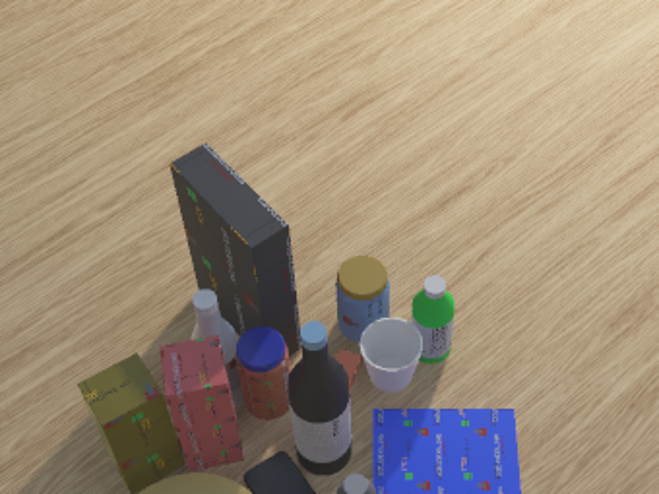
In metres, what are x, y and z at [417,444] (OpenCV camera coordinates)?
(0.121, 0.270, 1.487)

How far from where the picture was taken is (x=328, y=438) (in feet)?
4.576

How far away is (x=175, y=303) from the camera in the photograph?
1.659m

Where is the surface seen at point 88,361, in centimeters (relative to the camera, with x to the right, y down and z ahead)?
(-34.8, 16.6, 160.4)

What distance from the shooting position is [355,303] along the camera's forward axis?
4.986ft

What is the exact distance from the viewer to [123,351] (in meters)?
1.611

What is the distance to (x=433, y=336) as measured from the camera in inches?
59.75

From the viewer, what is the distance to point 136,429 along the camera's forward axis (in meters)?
1.366

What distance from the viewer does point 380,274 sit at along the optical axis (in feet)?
5.004

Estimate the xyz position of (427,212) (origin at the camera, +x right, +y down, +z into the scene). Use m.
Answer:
(0.158, -0.055, 1.747)

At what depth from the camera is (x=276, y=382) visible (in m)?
1.454

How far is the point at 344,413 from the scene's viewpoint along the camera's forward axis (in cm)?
137.2
